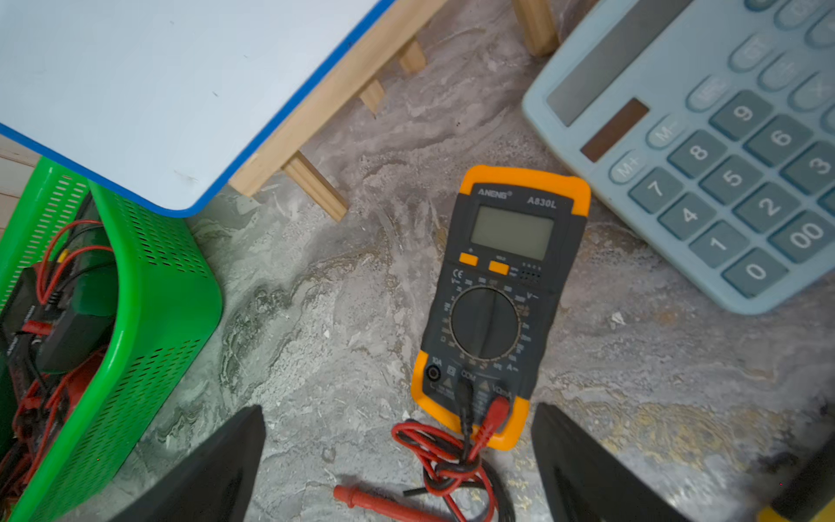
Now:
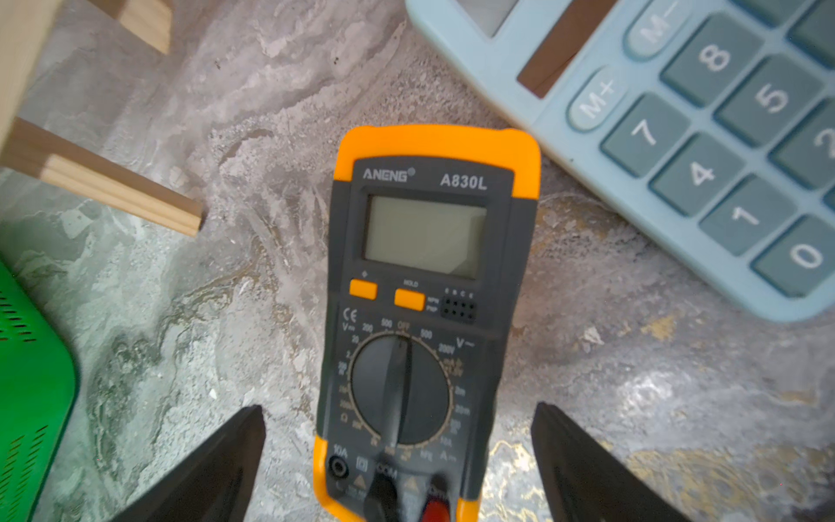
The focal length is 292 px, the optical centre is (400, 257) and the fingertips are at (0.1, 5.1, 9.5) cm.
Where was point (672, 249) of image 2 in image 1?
[672, 261]
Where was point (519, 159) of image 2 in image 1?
[577, 193]
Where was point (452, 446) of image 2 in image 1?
[516, 361]
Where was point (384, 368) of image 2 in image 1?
[476, 308]
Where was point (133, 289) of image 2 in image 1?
[280, 253]
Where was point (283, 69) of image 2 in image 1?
[420, 125]
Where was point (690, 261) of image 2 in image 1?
[684, 269]
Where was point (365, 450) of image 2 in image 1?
[454, 361]
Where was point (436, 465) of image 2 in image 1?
[503, 373]
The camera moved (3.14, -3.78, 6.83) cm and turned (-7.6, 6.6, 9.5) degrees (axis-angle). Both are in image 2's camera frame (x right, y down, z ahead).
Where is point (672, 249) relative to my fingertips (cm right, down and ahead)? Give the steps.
Same point in image 1: (672, 261)
Lens distortion: small
With the camera's turn undone = (672, 261) rotated by (7.6, -6.6, -9.5) degrees = (613, 185)
Shift in y = 185 - 249 = -64 px
Pixels from centre = 185 - 257 = -72 px
Depth = (focal length * move down - pixels from centre * move ahead) / shift = (292 * (-3.78) - (-72) * 6.83) / (-64) = (-1103.76 - (-491.76)) / (-64) = -612 / (-64) = 9.6 cm
Right of the camera = (x - centre x) * depth / focal length = (672 - 400) * 9.6 / 292 = 8.9 cm
Down from the camera = (y - centre y) * depth / focal length = (249 - 257) * 9.6 / 292 = -0.3 cm
From the fingertips = (right, down, depth) - fingertips = (8.9, -0.3, 9.6) - (0.1, 5.1, 9.5) = (8.8, -5.4, 0.1) cm
Between the fingers? no
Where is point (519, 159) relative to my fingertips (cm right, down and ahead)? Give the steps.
Same point in image 1: (577, 193)
Lens distortion: small
With the camera's turn undone = (577, 193) rotated by (7.6, -6.6, -9.5) degrees = (525, 131)
Shift in y = 131 - 159 = -28 px
Pixels from centre = 131 - 257 = -126 px
Depth = (focal length * move down - pixels from centre * move ahead) / shift = (292 * (-3.78) - (-126) * 6.83) / (-28) = (-1103.76 - (-860.58)) / (-28) = -243.18 / (-28) = 8.7 cm
Right of the camera ~ 3.6 cm
Down from the camera ~ -2.8 cm
From the fingertips = (right, down, depth) - fingertips = (3.6, -2.8, 8.7) - (0.1, 5.1, 9.5) = (3.5, -7.9, -0.8) cm
Between the fingers? no
